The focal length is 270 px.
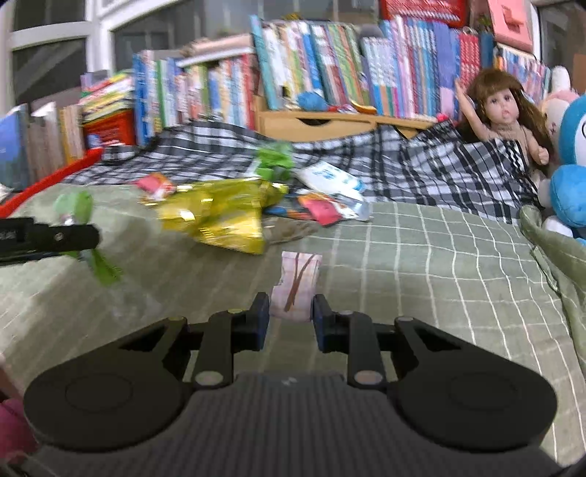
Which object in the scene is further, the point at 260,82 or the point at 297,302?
the point at 260,82

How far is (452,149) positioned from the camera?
1.408 ft

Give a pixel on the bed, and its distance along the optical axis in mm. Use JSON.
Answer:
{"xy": [420, 264], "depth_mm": 234}

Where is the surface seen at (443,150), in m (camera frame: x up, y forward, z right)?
(0.161, 0.443, 0.292)

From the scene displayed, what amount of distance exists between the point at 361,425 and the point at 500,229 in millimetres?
343

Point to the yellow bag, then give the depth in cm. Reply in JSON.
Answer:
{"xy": [223, 217], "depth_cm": 25.4}

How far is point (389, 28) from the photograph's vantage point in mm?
414

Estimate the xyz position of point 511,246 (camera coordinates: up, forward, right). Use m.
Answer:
(-0.013, 0.244, 0.261)

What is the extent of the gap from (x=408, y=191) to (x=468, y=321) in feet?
0.772

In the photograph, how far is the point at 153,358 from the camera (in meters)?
0.060

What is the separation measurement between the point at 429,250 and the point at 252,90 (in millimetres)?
504

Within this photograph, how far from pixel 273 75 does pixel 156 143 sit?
0.345m

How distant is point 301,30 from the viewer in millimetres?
497

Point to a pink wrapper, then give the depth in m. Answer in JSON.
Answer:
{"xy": [295, 285], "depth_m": 0.137}

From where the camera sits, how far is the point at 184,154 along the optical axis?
0.603 m

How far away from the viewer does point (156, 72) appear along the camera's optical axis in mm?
558

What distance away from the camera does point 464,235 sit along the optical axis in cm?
26.1

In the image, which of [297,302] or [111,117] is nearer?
[297,302]

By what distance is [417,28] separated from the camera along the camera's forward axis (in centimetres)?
40.3

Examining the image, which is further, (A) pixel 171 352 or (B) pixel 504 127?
(B) pixel 504 127
